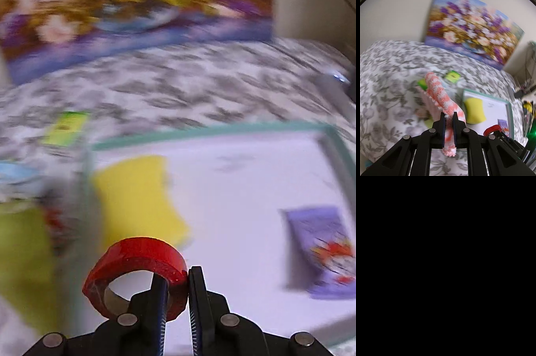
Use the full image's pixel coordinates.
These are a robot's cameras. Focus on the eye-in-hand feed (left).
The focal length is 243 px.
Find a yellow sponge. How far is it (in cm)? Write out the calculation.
Pixel: (139, 195)
Endpoints: (101, 210), (172, 199)
Apparent span = sqrt((172 - 101)**2 + (210 - 199)**2) = 72 px
Real span ~ 6.5 cm
Distance = focal length * real span / apparent span = 243 * 6.5 / 72 = 21.9 cm
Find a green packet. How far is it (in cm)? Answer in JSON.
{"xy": [67, 128], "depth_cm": 28.8}
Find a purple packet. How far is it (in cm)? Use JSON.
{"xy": [326, 251], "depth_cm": 18.0}
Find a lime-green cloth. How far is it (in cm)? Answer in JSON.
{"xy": [20, 258], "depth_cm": 19.6}
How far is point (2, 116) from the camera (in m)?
0.38
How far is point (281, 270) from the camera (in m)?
0.20
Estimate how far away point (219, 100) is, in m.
0.32
